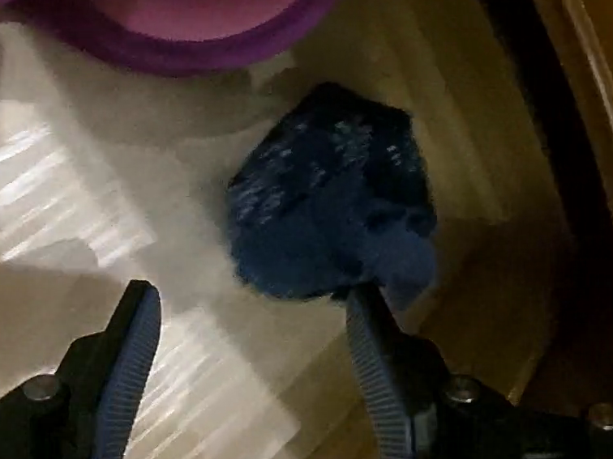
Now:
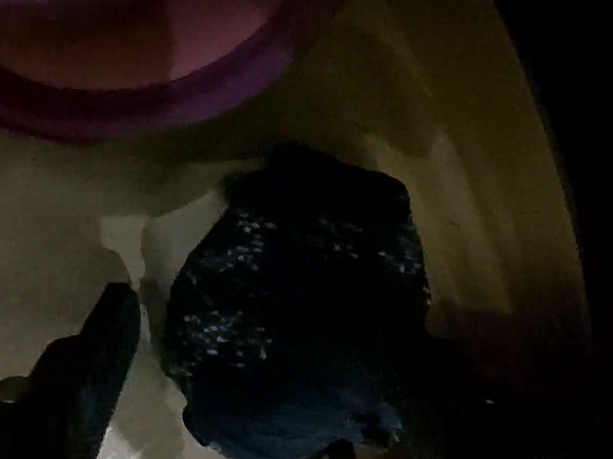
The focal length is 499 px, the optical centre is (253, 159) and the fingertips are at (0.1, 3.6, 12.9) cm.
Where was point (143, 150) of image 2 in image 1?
[217, 82]
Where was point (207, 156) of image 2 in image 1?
[264, 89]
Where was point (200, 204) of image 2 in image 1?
[258, 128]
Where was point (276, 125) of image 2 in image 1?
[314, 63]
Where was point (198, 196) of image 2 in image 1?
[257, 121]
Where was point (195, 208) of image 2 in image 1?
[254, 131]
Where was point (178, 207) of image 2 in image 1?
[242, 129]
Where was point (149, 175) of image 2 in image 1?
[222, 102]
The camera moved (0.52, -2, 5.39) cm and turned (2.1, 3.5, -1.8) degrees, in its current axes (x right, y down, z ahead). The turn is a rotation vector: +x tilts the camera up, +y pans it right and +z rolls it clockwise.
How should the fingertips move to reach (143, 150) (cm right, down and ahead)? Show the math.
In image 1: (217, 82)
Lens distortion: small
Without the rotation = (217, 82) rotated by (-2.1, -3.5, 1.8) degrees = (189, 99)
Disparity in y = 99 - 150 = -51 px
Pixels from centre = 99 - 159 = -60 px
Depth = (focal length * move down - pixels from centre * move ahead) / disparity = (499 * (-2) - (-60) * 5.39) / (-51) = (-998 - (-323.4)) / (-51) = -674.6 / (-51) = 13.2 cm
Right of the camera = (x - centre x) * depth / focal length = (143 - 253) * 13.2 / 499 = -2.9 cm
Down from the camera = (y - centre y) * depth / focal length = (150 - 159) * 13.2 / 499 = -0.2 cm
From the fingertips = (right, down, depth) - fingertips = (-2.9, -0.2, 13.2) - (0.1, 3.6, 12.9) = (-3.0, -3.8, 0.3) cm
Is that point where the fingertips would close? no
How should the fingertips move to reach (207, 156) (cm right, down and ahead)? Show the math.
In image 1: (264, 89)
Lens distortion: small
Without the rotation = (264, 89) rotated by (-2.1, -3.5, 1.8) degrees = (235, 107)
Disparity in y = 107 - 156 = -49 px
Pixels from centre = 107 - 159 = -52 px
Depth = (focal length * move down - pixels from centre * move ahead) / disparity = (499 * (-2) - (-52) * 5.39) / (-49) = (-998 - (-280.28)) / (-49) = -717.72 / (-49) = 14.6 cm
Right of the camera = (x - centre x) * depth / focal length = (207 - 253) * 14.6 / 499 = -1.3 cm
Down from the camera = (y - centre y) * depth / focal length = (156 - 159) * 14.6 / 499 = -0.1 cm
From the fingertips = (right, down, depth) - fingertips = (-1.3, -0.1, 14.6) - (0.1, 3.6, 12.9) = (-1.4, -3.7, 1.7) cm
Is that point where the fingertips would close? no
